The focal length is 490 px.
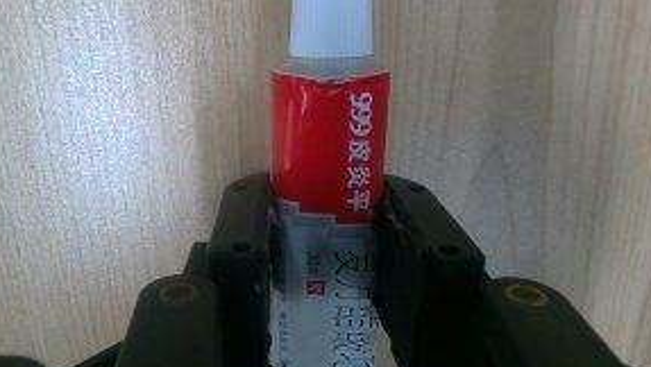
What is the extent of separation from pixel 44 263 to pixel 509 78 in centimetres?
11.1

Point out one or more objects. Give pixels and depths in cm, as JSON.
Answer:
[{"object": "white cap", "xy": [334, 10], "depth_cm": 7.0}, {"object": "tube", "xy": [325, 116], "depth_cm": 7.3}, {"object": "wooden table", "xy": [75, 94], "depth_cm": 9.6}]

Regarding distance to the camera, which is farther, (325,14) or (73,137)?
(73,137)

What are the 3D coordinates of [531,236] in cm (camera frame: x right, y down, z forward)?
(4.9, 1.3, 12.4)

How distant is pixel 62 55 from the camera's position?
0.093 metres

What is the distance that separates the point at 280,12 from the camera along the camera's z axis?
98mm

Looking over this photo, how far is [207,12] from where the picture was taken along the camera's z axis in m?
0.096

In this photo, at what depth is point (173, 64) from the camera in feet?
0.320

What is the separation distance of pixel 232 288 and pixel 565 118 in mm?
84

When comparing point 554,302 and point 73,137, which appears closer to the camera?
point 554,302

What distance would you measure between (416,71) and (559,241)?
0.056 meters

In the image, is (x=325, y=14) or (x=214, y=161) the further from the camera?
(x=214, y=161)

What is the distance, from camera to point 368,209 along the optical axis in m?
0.081

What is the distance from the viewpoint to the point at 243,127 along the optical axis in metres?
0.104

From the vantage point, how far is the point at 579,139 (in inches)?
4.62

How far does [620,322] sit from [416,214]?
88 mm

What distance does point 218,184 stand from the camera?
10.7 centimetres

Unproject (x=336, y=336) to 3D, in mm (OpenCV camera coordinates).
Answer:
(2, 27, 88)
